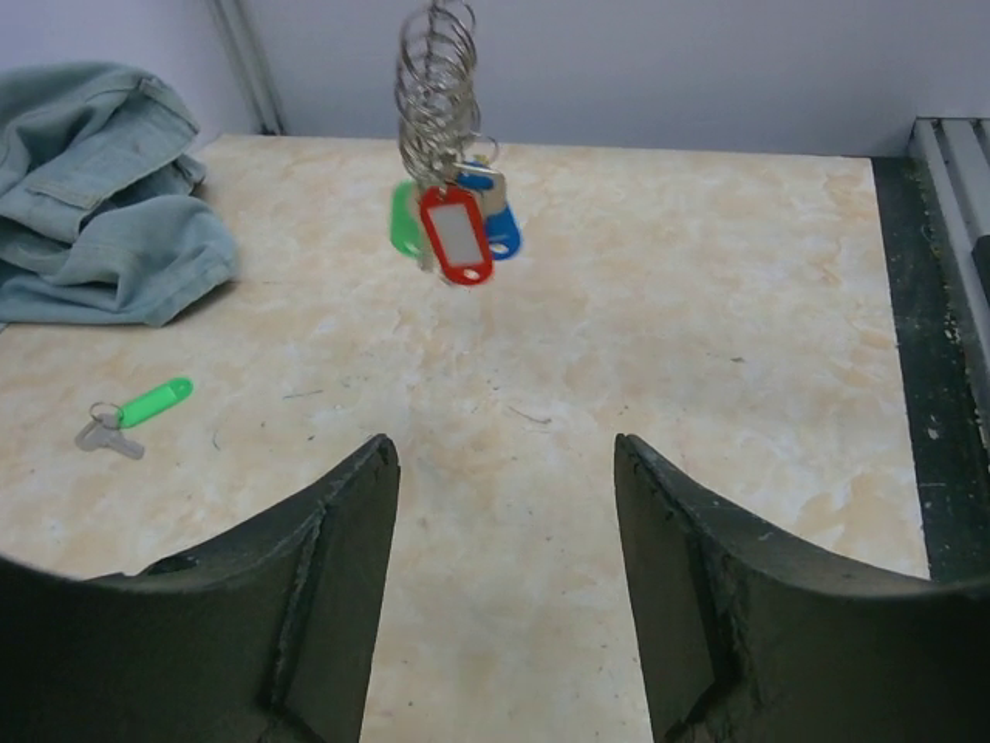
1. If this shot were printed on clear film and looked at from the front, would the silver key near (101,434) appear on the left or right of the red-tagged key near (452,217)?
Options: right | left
left
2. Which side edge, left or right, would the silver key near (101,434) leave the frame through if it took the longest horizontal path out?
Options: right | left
right
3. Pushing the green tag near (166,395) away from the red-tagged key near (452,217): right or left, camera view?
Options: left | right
left
